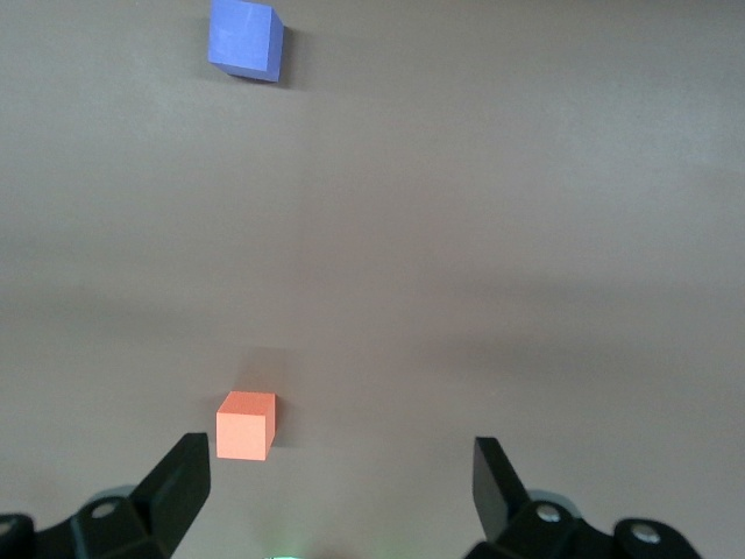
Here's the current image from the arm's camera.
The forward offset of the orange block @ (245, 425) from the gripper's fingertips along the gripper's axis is 15 in.
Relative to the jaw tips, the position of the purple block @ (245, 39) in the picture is higher.
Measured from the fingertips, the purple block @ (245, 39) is 17 in away.
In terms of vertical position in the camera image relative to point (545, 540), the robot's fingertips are further up.
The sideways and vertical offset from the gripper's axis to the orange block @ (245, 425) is 6 in left and 6 in down.
